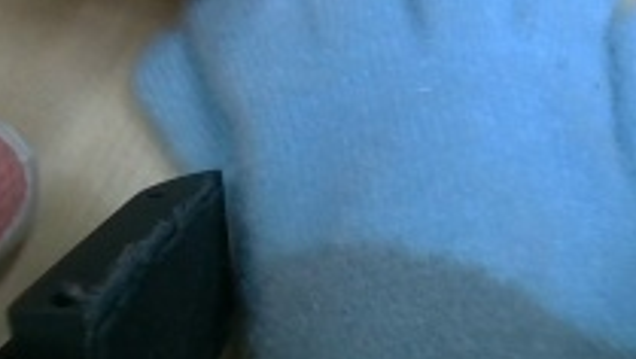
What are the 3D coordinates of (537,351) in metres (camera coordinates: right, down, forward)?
(0.027, 0.021, 0.078)

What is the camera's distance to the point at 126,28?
4.77 inches

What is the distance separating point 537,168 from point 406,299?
0.083ft

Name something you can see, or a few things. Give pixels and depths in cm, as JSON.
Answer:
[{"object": "blue glove", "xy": [454, 260], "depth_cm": 8.2}]

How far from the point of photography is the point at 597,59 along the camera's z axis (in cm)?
9.4

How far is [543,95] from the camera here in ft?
0.296

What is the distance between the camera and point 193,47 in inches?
3.91

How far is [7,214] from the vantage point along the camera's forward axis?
0.307ft

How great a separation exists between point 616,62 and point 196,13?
2.49 inches

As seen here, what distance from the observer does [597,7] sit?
0.097 m

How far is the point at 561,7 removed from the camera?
0.096 m

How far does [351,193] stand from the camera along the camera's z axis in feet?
0.283

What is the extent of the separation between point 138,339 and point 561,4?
0.075 m

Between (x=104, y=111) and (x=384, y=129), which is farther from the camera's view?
(x=104, y=111)

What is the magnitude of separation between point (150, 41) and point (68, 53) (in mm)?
14

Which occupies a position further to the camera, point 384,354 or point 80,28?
point 80,28

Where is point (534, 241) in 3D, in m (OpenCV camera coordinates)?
(0.028, 0.008, 0.083)
